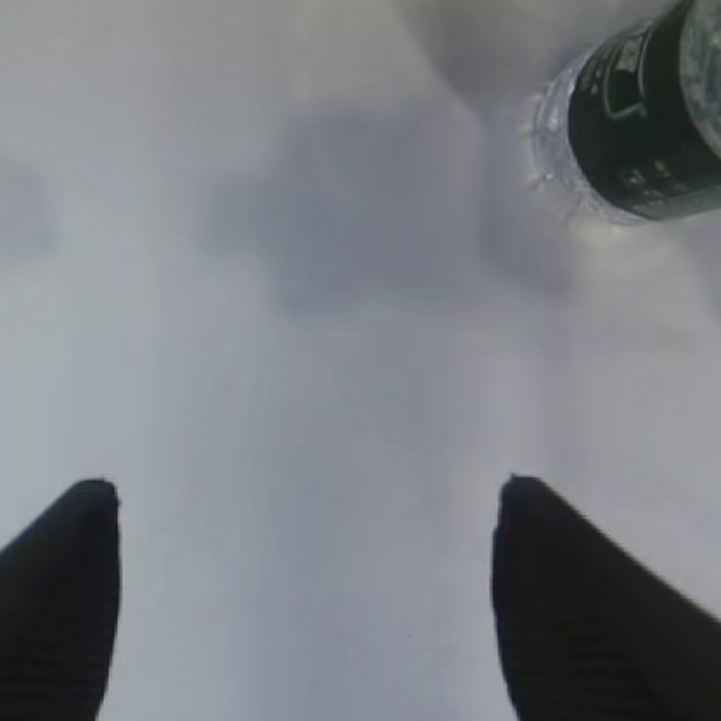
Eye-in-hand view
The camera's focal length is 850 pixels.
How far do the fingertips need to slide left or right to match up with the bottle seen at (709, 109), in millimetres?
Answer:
Something like 90 millimetres to the right.
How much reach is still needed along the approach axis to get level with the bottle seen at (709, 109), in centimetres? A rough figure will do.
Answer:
9 centimetres forward.
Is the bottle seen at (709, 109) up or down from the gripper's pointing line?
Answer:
The gripper should go up.
